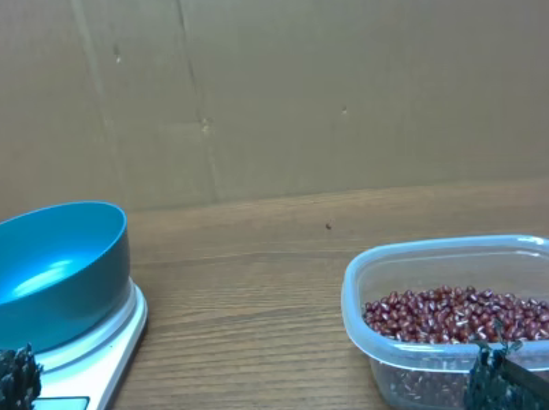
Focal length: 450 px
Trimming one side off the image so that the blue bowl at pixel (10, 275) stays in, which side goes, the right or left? right
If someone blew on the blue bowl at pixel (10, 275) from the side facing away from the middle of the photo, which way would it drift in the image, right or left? right
